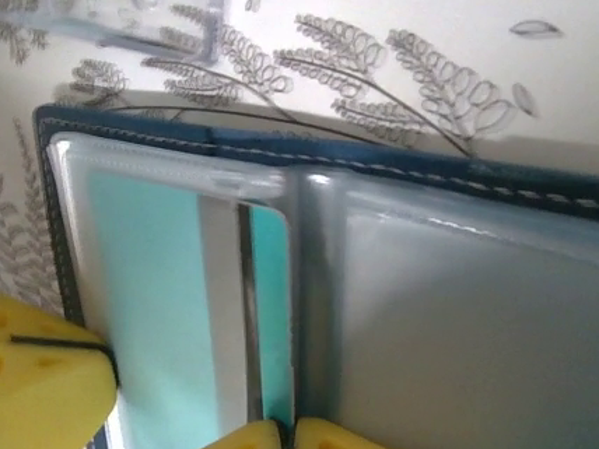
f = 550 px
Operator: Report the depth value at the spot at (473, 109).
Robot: ~0.071 m.
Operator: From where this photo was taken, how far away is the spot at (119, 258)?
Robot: ~0.119 m.
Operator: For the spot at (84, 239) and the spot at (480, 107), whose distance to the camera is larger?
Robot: The spot at (84, 239).
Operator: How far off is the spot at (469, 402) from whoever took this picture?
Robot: ~0.076 m.
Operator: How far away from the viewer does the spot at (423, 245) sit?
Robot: ~0.075 m.
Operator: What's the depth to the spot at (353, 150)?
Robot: ~0.082 m.
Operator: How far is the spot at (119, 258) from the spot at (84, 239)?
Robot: ~0.014 m.
